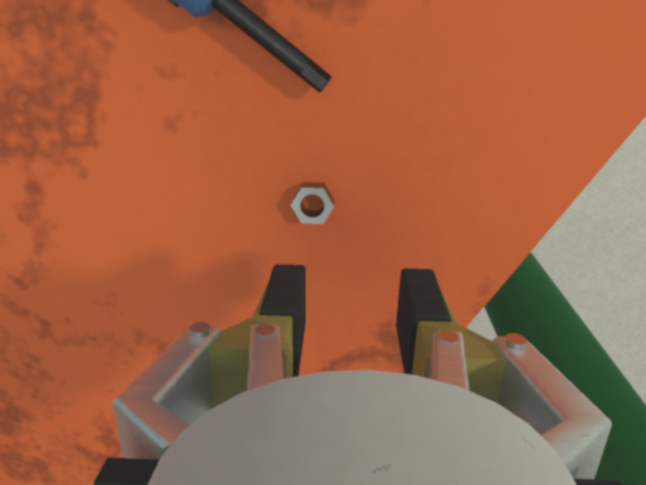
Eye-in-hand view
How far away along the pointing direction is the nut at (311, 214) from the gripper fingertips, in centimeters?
Roughly 6.9 centimeters.

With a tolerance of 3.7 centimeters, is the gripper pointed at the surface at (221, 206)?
No.

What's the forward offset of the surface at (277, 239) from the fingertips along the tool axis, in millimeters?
Roughly 74 millimeters.

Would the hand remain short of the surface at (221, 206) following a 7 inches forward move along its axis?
No.

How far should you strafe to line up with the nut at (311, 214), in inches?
0.7 inches left.

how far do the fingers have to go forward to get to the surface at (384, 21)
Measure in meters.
Roughly 0.072 meters.

